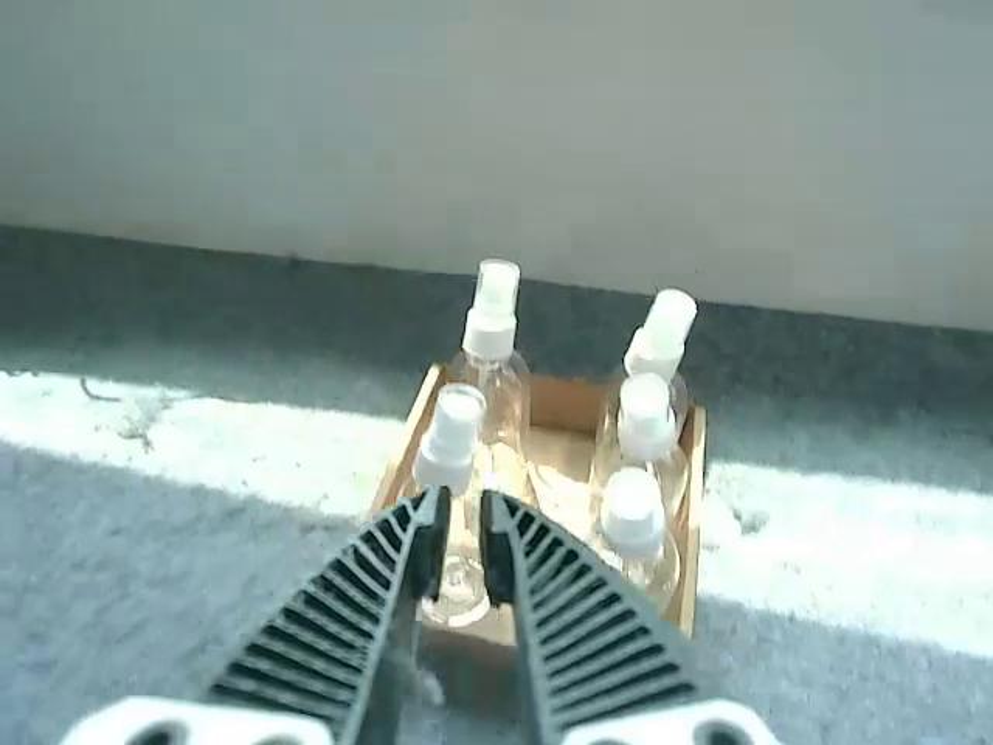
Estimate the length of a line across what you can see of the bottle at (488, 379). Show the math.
Actual size ≈ 3.8 cm
Edge pixels: (452, 379), (529, 379)
Size in pixels = 529 − 452 = 77 px
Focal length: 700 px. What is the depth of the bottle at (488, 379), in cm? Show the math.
Distance from the camera = focal length × actual size / size in pixels = 700 × 3.8 / 77 = 34.5 cm
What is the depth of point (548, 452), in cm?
40.8
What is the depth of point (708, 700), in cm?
7.8
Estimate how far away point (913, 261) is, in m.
0.447
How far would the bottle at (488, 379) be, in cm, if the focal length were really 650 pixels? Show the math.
Distance from the camera = focal length × actual size / size in pixels = 650 × 3.8 / 77 = 32.1 cm
